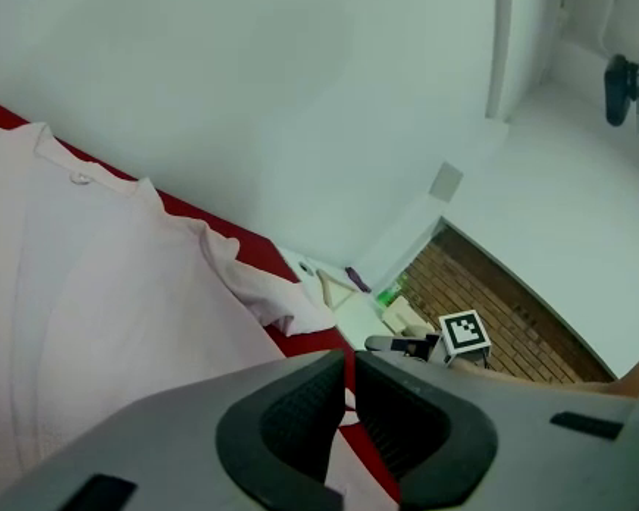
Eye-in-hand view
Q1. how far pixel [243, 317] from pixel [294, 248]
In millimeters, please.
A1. My estimate is 551 millimeters.

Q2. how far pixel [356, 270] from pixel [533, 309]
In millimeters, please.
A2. My estimate is 1133 millimeters.

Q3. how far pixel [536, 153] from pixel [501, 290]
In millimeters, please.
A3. My estimate is 953 millimeters.

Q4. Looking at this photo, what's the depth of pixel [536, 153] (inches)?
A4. Roughly 37.8 inches.

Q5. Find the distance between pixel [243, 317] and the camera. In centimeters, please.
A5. It's roughly 29.8 centimeters from the lens.

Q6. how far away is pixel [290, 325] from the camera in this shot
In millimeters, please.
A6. That's 365 millimeters.

